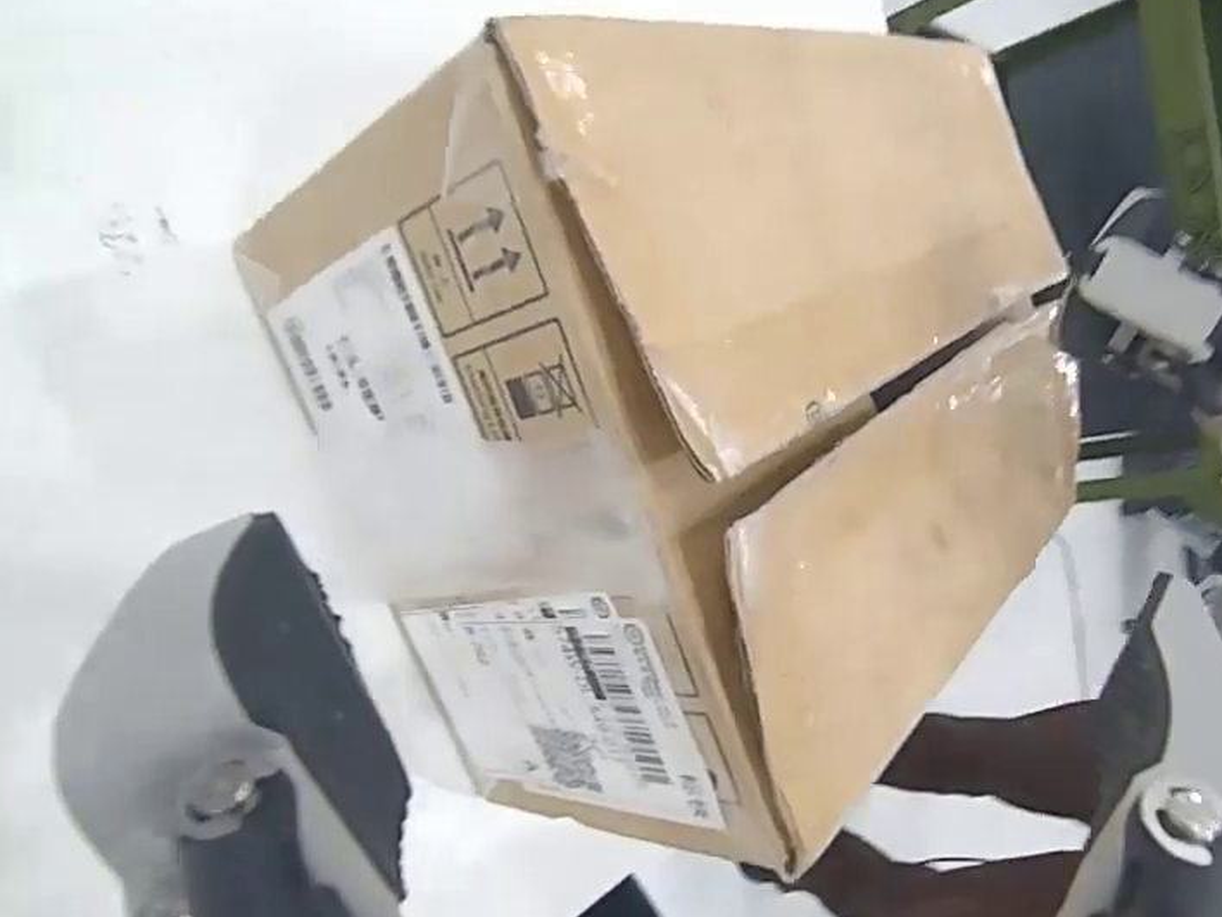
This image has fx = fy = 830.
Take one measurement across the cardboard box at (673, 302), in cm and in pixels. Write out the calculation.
Physical size ≈ 24.1 cm
Edges: (549, 20), (879, 767)
Size in pixels = √((879 - 549)² + (767 - 20)²) = 817 px
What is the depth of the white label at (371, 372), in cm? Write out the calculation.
Physical size ≈ 5.7 cm
Edges: (329, 264), (398, 440)
Size in pixels = √((398 - 329)² + (440 - 264)²) = 189 px
Distance = focal length × physical size / size in pixels = 830 × 5.7 / 189 = 25.0 cm
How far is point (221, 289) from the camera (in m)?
0.285
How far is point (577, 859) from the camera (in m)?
0.391
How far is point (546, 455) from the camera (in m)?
0.226
